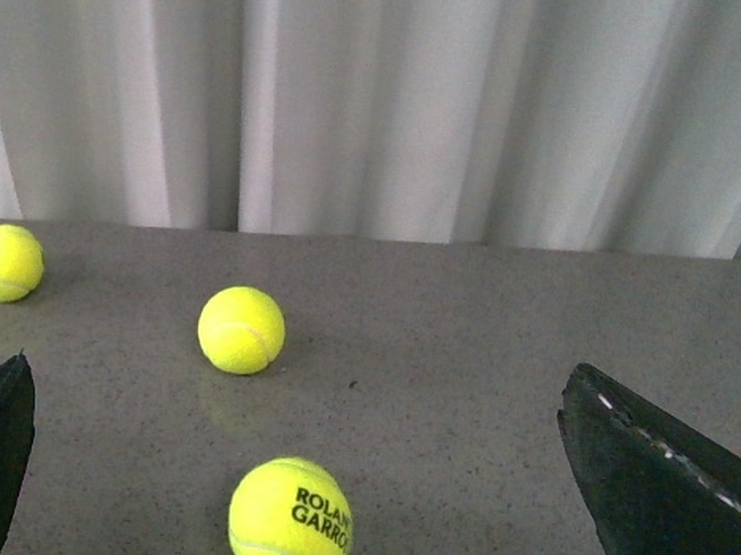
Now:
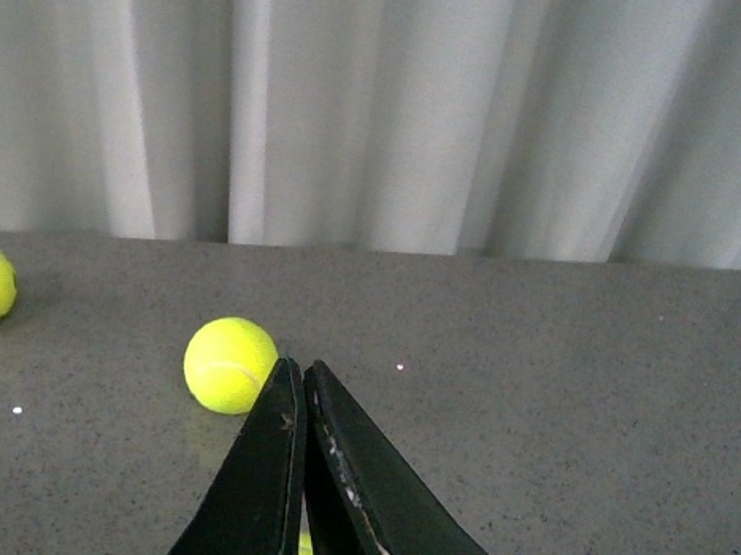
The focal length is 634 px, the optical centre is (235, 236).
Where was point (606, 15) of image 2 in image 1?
[586, 18]
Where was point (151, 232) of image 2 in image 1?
[167, 221]
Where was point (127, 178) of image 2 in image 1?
[145, 170]
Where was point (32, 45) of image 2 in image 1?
[61, 46]
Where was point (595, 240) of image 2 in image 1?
[583, 230]
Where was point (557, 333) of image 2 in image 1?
[545, 312]
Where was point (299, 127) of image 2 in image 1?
[304, 122]
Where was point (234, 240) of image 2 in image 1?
[243, 229]
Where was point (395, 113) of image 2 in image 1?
[393, 109]
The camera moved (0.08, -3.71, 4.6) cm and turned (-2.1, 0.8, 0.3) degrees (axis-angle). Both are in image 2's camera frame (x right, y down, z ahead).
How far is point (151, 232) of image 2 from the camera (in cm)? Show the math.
In image 1: (167, 221)
Lens distortion: small
Corrected for the turn = (167, 221) rotated by (2.1, -0.8, -0.3) degrees = (158, 198)
Disparity in y = 198 - 232 = -34 px
Pixels from centre = 198 - 236 = -38 px
Depth = (focal length · move down - pixels from centre · move ahead) / disparity = (634 · (-3.71) - (-38) · 4.6) / (-34) = (-2352.14 - (-174.8)) / (-34) = -2177.34 / (-34) = 64.0 cm
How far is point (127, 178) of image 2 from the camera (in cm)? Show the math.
In image 1: (145, 170)
Lens distortion: small
Corrected for the turn = (145, 170) rotated by (2.1, -0.8, -0.3) degrees = (135, 147)
Disparity in y = 147 - 178 = -31 px
Pixels from centre = 147 - 236 = -89 px
Depth = (focal length · move down - pixels from centre · move ahead) / disparity = (634 · (-3.71) - (-89) · 4.6) / (-31) = (-2352.14 - (-409.4)) / (-31) = -1942.74 / (-31) = 62.7 cm
